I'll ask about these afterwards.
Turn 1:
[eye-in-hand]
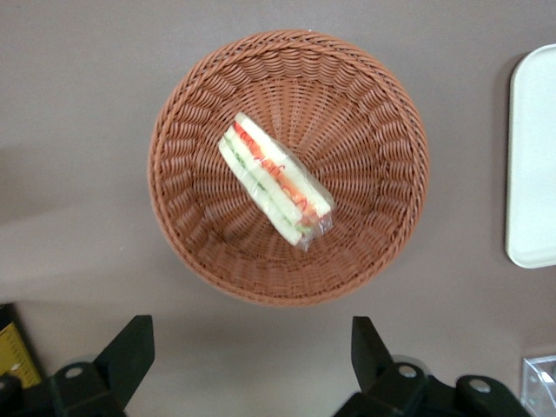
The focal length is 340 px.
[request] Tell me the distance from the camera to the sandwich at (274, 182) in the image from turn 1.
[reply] It's 30.7 centimeters away.
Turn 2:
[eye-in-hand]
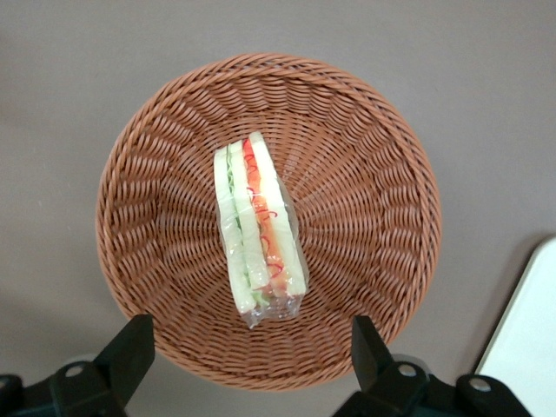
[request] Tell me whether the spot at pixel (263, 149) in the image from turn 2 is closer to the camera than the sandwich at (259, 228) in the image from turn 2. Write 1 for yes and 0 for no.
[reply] 0
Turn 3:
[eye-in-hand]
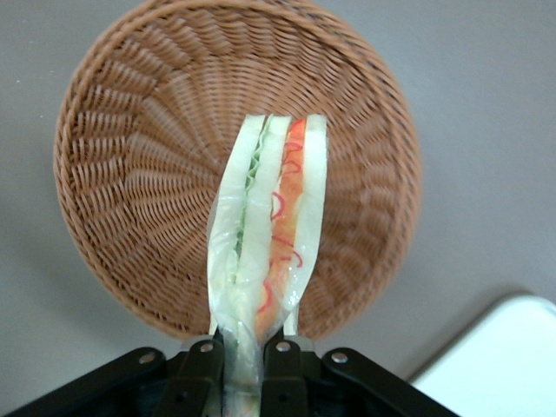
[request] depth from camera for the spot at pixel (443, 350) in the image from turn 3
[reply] It's 33.5 centimeters away.
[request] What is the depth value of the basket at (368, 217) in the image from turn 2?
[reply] Somewhere near 32.1 centimeters.
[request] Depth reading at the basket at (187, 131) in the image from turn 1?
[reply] The depth is 35.6 centimeters.
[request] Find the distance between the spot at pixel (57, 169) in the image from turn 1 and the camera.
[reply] About 39.8 centimeters from the camera.
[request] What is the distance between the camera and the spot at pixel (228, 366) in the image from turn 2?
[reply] That's 31.4 centimeters.
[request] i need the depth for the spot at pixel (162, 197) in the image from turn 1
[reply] Around 35.3 centimeters.
